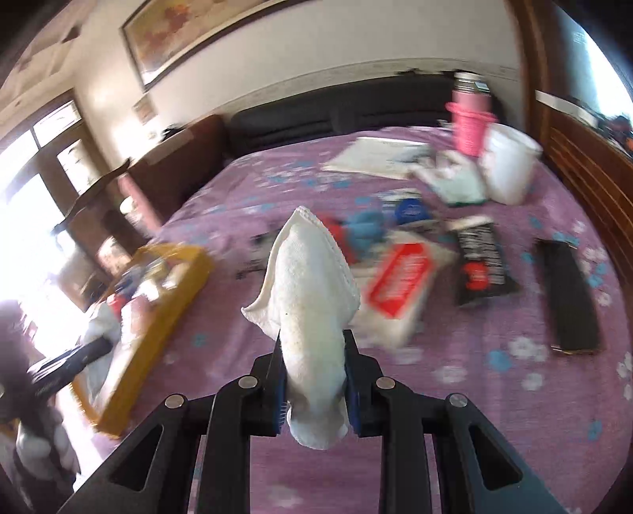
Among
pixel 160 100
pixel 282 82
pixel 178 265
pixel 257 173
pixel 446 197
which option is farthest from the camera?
pixel 160 100

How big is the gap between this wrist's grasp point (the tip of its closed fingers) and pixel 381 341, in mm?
104

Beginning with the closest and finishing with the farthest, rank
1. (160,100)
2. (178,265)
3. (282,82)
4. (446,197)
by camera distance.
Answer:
1. (446,197)
2. (178,265)
3. (282,82)
4. (160,100)

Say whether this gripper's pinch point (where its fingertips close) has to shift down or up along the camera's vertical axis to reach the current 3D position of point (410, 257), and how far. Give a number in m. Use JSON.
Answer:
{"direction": "up", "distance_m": 0.051}

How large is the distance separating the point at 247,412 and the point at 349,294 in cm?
7.3

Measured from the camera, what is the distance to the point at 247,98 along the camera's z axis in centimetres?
146.6

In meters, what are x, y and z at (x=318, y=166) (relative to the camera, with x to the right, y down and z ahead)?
(0.013, -0.238, 0.509)

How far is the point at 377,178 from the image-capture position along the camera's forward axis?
1.316 feet

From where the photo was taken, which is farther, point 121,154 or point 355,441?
point 121,154

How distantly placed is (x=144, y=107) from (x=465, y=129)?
2.734 metres

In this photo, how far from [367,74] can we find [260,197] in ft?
4.587

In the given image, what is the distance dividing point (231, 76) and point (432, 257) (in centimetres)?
200.0

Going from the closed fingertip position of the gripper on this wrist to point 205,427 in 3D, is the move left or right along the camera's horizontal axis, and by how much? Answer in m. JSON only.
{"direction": "left", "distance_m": 0.036}

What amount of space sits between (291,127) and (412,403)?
1638mm

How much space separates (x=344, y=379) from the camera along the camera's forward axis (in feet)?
0.292

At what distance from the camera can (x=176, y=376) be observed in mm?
237

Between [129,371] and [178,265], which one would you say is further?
[178,265]

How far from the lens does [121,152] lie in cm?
206.3

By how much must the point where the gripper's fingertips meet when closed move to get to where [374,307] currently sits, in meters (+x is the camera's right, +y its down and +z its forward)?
(0.053, -0.005, 0.080)

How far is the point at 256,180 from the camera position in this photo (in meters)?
0.554

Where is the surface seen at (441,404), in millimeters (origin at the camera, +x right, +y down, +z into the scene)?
(44, 45, 66)

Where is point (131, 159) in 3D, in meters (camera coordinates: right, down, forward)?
(-0.776, -0.484, 0.741)

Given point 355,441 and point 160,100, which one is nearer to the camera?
point 355,441

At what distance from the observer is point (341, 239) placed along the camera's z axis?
229 mm

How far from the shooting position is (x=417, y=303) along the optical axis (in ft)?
0.641

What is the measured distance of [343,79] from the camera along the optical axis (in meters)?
1.224

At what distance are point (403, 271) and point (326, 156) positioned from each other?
426mm
